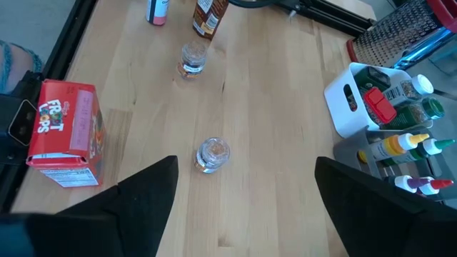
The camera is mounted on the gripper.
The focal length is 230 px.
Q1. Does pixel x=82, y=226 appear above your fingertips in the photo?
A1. No.

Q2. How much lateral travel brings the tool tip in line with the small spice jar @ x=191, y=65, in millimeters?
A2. 67 millimeters left.

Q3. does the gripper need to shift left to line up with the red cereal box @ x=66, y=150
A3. Yes.

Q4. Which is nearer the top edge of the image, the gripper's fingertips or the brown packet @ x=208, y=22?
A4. The brown packet @ x=208, y=22.

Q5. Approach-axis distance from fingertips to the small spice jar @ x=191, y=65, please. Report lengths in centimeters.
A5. 27.7 centimeters.

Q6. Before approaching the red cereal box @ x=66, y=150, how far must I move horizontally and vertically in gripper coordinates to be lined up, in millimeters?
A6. 136 millimeters left, 24 millimeters down.

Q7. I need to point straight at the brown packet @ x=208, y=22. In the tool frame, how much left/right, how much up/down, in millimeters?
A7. 44 millimeters left, 86 millimeters up.

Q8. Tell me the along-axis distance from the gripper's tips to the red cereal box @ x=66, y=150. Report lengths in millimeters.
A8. 65 millimeters.

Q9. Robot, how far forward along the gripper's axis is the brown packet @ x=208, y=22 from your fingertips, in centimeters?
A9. 35.9 centimeters.

